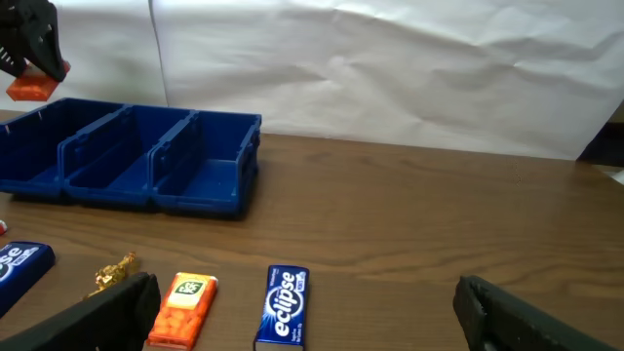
What's the left-right separation from the fingertips to the orange box at (185, 306)? 10.3 cm to the left
How far forward must the end effector still travel before its fingertips come level with the orange box at (185, 306)? 10.3 cm
With depth held fixed, what translation aligns the gripper with the blue pack at (280, 331)? 2.5 cm to the left, then 14.4 cm down
What's the end-effector-frame vertical offset between the gripper's line and the orange box at (185, 306)? 14.0 cm down
Given the gripper's current pointing direction, how far ahead of the fingertips is the blue pack at (280, 331)? 8.5 cm
